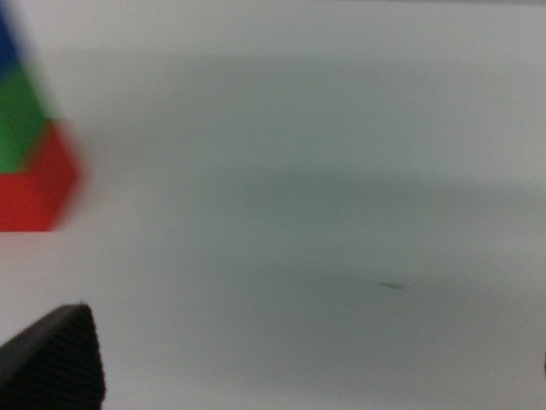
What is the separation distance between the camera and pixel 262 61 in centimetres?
47.0

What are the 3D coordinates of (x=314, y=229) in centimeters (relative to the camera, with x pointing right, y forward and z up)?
(2.4, 34.4, -1.4)

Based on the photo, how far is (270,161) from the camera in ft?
1.28

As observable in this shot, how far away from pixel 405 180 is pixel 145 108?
19.9 centimetres

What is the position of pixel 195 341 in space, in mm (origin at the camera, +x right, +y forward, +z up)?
(-39, 302, -69)

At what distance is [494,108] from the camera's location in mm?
406

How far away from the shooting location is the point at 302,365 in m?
0.29

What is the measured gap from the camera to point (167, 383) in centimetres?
28.6

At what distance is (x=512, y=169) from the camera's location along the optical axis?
36.1cm

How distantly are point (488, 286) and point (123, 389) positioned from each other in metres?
0.19

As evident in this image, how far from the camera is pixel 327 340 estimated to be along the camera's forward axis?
11.57 inches

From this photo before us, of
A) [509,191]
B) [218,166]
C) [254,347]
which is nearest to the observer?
[254,347]

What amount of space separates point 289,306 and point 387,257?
6.1 centimetres

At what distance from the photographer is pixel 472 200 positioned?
1.127ft

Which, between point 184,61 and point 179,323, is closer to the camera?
point 179,323

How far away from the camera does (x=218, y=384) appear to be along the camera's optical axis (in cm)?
28.4

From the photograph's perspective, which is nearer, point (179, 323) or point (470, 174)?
point (179, 323)

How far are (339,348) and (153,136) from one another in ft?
0.68

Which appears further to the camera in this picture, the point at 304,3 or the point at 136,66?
the point at 304,3

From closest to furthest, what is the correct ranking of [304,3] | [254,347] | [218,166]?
[254,347] < [218,166] < [304,3]

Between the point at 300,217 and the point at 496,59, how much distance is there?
0.22m

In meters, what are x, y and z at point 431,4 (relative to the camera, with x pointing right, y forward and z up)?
(0.139, 0.510, 0.177)

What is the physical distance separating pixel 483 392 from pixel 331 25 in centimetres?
33.8
